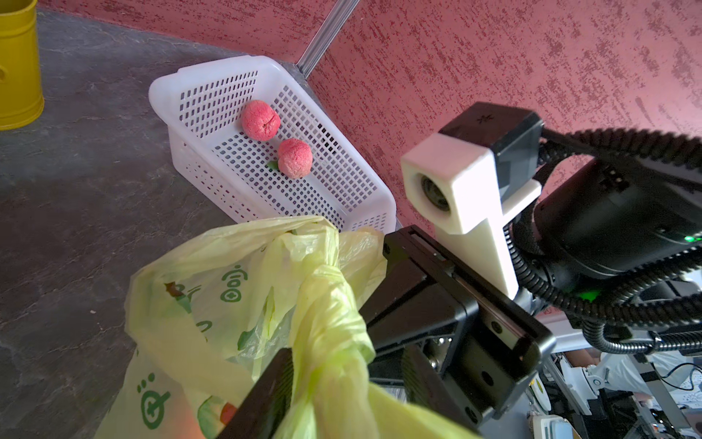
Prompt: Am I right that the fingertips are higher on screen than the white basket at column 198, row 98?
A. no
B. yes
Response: A

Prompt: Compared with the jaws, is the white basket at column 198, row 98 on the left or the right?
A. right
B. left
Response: B

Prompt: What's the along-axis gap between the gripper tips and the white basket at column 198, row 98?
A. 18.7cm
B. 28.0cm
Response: B

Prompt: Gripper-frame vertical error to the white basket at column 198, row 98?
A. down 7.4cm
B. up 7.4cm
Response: B

